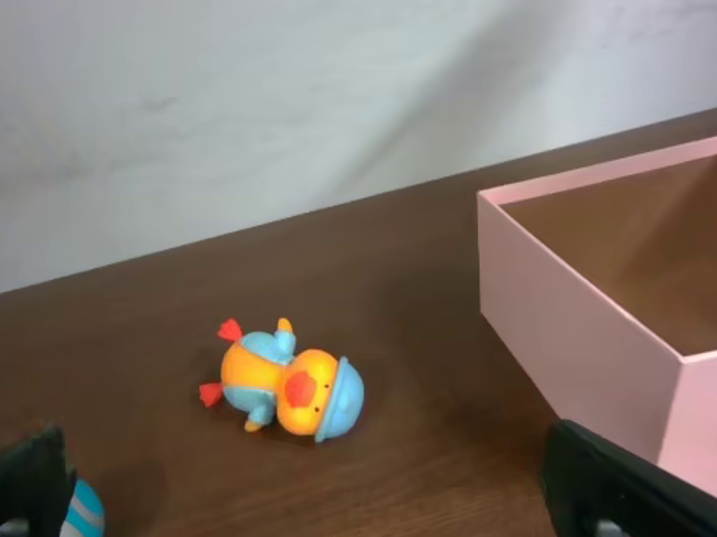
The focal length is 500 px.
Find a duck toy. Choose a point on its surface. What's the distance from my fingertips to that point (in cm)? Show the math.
Where the fingertips would meet: pixel (306, 450), depth ~ 9.5 cm
Duck toy: pixel (300, 388), depth ~ 29.1 cm
Ahead = object depth - fingertip depth = 29.1 - 9.5 = 19.6 cm
Right of the fingertips ~ -0.5 cm
Down from the fingertips ~ 3.3 cm
Straight-line distance = sqrt(ahead**2 + right**2 + down**2) = sqrt(19.6**2 + (-0.5)**2 + 3.3**2) = 19.9 cm
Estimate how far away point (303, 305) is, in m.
0.451
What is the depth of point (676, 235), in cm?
36.1
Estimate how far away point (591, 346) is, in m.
0.243
